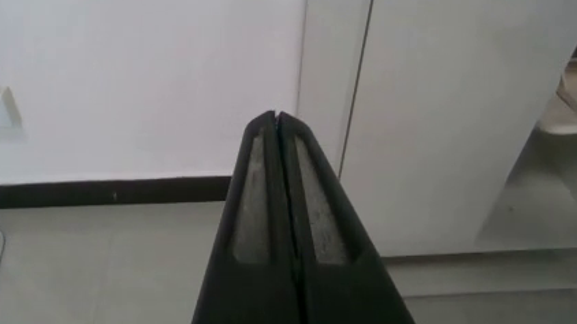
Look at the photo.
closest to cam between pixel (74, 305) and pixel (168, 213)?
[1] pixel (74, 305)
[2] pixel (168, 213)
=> 1
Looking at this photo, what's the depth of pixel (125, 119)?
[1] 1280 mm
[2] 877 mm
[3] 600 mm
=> 2
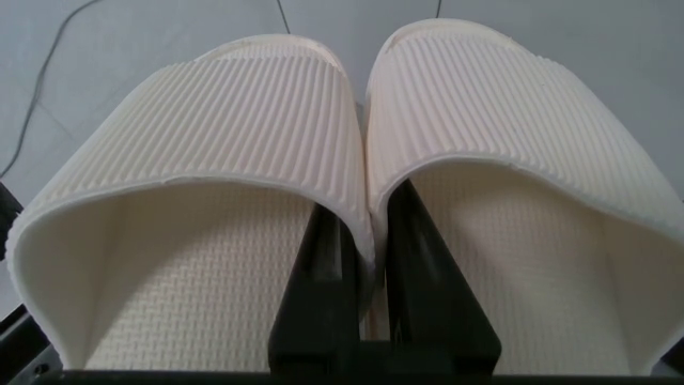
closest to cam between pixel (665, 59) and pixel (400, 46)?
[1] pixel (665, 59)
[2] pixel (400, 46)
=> 2
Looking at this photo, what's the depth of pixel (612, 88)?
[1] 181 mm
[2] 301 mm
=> 2
